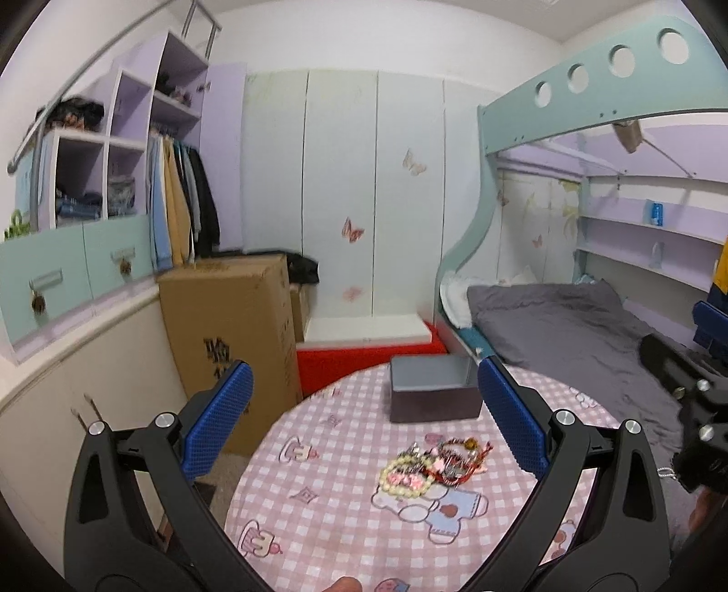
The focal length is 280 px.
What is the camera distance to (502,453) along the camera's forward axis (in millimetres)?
297

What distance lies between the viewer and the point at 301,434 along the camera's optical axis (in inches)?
13.93

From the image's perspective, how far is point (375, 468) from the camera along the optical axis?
0.297m

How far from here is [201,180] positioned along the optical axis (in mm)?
1160

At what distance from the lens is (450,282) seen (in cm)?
157.8

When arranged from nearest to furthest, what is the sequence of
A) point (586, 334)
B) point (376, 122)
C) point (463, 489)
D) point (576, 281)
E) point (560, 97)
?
point (463, 489) < point (560, 97) < point (586, 334) < point (376, 122) < point (576, 281)

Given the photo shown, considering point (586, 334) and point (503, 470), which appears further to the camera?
point (586, 334)

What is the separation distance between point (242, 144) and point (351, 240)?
0.841 metres

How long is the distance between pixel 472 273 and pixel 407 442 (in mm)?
1441

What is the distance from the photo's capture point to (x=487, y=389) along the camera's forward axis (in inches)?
3.86

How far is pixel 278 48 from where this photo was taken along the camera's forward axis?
1195mm

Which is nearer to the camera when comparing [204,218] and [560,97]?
[560,97]

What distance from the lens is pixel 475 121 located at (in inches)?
55.31

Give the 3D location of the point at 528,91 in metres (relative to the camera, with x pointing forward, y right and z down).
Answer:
(0.880, 0.722, -0.837)

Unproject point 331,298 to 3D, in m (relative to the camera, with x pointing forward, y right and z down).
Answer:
(1.608, -0.196, 0.104)

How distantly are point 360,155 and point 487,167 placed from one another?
0.743 meters

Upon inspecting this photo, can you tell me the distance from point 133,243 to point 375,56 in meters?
1.577

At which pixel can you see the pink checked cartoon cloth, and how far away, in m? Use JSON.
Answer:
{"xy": [319, 492], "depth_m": 0.257}
